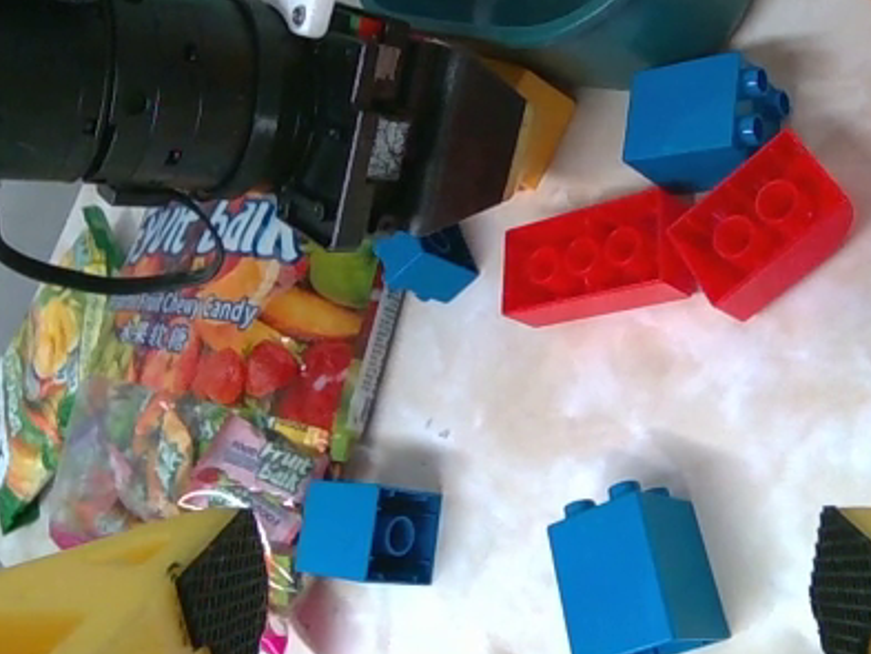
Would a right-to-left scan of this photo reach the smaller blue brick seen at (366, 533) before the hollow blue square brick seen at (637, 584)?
no
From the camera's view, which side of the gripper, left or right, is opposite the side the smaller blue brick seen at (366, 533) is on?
right
